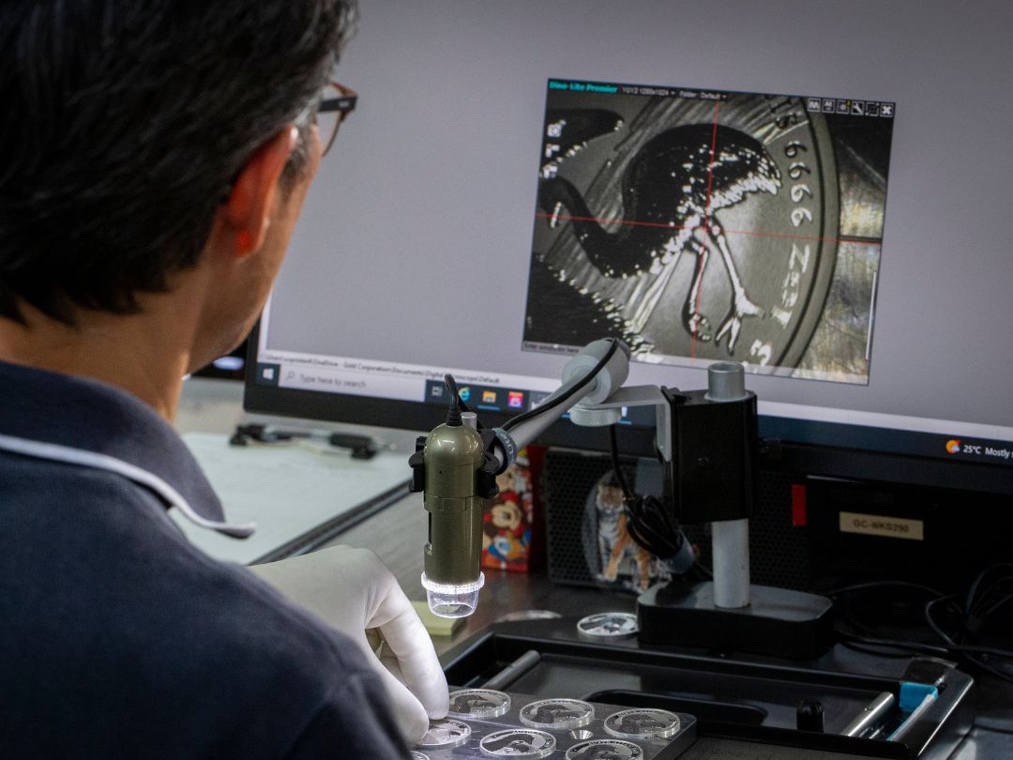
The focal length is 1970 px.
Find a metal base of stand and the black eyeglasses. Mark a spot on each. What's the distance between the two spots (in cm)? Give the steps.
Metal base of stand: pixel (741, 625), depth ~ 107.7 cm
Black eyeglasses: pixel (333, 112), depth ~ 114.5 cm
Offset in the image plane ~ 36.9 cm
Depth offset = 114.5 - 107.7 = 6.8 cm
Distance = sqrt(offset in the image plane**2 + depth offset**2) = sqrt(36.9**2 + 6.8**2) = 37.5 cm
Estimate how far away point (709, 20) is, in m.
1.09
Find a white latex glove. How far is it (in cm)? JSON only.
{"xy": [365, 609], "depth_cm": 96.5}
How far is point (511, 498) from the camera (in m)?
1.23
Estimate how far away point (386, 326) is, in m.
1.15
